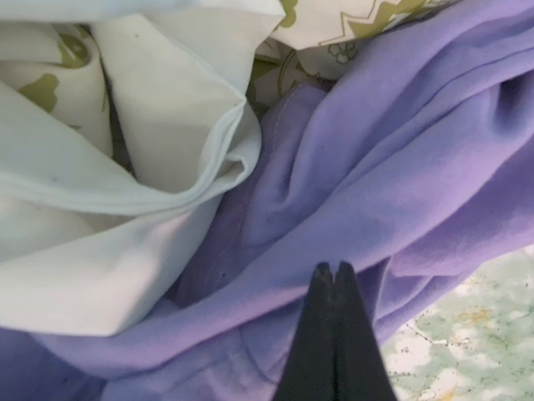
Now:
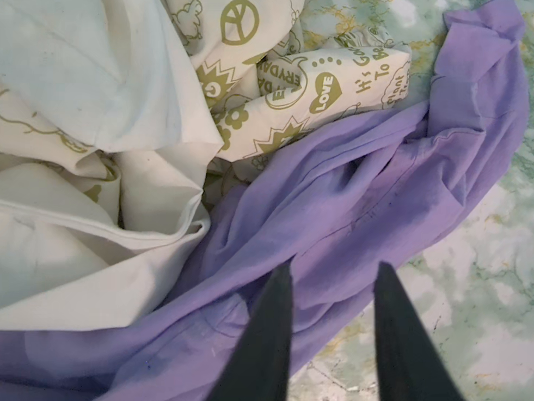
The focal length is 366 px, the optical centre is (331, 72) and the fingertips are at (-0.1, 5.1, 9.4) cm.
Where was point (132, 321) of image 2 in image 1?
[117, 327]
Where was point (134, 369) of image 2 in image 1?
out of view
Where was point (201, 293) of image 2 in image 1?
[239, 305]
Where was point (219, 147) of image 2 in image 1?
[276, 22]
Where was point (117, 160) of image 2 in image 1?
[92, 31]
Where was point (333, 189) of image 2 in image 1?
[491, 125]
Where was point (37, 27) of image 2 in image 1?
out of view
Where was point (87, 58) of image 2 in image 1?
out of view
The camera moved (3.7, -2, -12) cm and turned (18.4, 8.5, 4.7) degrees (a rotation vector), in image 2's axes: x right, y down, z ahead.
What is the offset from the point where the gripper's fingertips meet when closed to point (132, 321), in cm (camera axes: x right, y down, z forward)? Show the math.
Match in image 1: (117, 327)
Lens distortion: small
Corrected for the turn = (117, 327) rotated by (-18.4, -8.5, -4.7) degrees = (-38, 659)
Parallax in y = 659 − 321 = 338 px
Pixels from centre = 659 − 72 = 587 px
Depth = (focal length × move down − pixels from centre × move ahead) ÷ parallax = (366 × (-2) − 587 × (-12)) ÷ 338 = (-732 − (-7044)) ÷ 338 = 6312 ÷ 338 = 18.7 cm
Right of the camera ≈ -10.3 cm
Down from the camera ≈ 11.9 cm
Offset = (right, down, depth) − fingertips = (-10.3, 11.9, 18.7) − (-0.1, 5.1, 9.4) = (-10.2, 6.8, 9.3) cm
Between the fingers? no
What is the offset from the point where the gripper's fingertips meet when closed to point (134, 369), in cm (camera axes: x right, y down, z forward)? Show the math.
Match in image 1: out of view, so can't triangulate
Depth ≈ 17.7 cm
Right of the camera ≈ -9.6 cm
Down from the camera ≈ 13.5 cm
Offset = (right, down, depth) − fingertips = (-9.6, 13.5, 17.7) − (-0.1, 5.1, 9.4) = (-9.5, 8.4, 8.3) cm
Between the fingers? no
